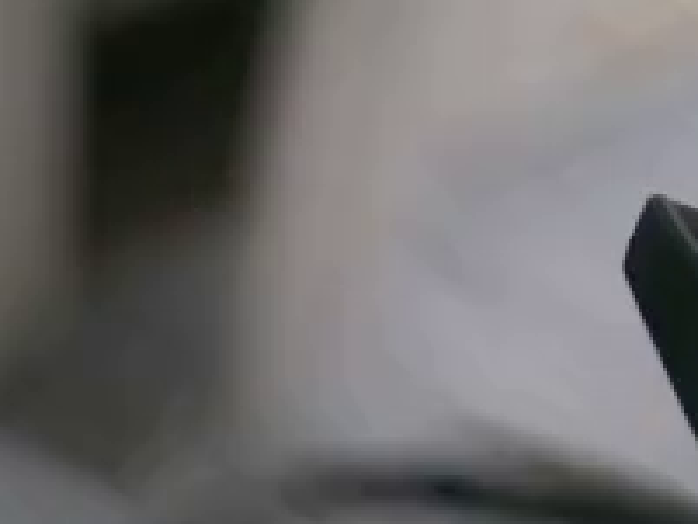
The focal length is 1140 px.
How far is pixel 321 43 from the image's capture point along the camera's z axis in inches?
32.20

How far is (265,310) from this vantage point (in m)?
1.035

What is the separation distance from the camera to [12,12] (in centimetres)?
60.7

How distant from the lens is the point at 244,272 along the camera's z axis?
101.7 cm

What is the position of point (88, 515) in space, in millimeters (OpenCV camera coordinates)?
(-208, 203, 880)

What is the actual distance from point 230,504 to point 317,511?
73mm

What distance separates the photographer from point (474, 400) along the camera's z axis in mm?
1069

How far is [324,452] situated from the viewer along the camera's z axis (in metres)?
0.986

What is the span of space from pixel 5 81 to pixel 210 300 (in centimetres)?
41.3

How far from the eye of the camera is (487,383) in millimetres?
1085

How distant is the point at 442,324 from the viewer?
43.59 inches

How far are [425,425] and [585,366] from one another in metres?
0.188

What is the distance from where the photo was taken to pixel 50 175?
743 millimetres

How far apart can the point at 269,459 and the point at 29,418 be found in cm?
20.6

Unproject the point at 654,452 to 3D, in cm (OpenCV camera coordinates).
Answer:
(27.2, 17.6, 109.6)

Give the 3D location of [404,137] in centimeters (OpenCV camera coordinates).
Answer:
(4.3, -10.8, 101.0)

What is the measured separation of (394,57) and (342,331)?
28.0 centimetres
